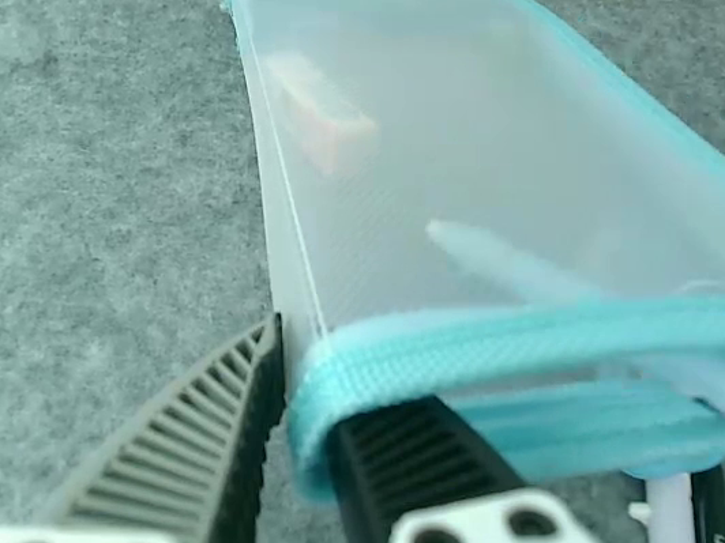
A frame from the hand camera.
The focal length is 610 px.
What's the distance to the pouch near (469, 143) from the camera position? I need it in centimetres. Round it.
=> Close to 21 cm.
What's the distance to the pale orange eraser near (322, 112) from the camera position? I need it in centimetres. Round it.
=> Close to 21 cm.
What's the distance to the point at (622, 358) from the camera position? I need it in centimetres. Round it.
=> Close to 12 cm.
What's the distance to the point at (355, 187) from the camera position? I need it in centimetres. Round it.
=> Close to 19 cm.
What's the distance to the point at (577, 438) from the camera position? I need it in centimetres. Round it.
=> Close to 14 cm.
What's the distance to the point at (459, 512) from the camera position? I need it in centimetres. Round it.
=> Close to 8 cm.
